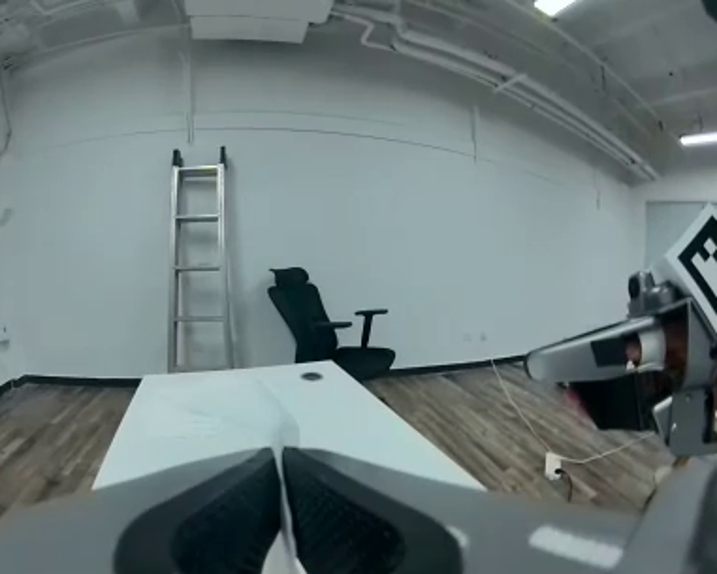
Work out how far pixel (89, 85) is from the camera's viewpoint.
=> 1.26 metres
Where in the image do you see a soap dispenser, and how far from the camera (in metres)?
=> not in frame
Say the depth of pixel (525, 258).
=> 2.86 metres
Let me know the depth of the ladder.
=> 1.75 metres
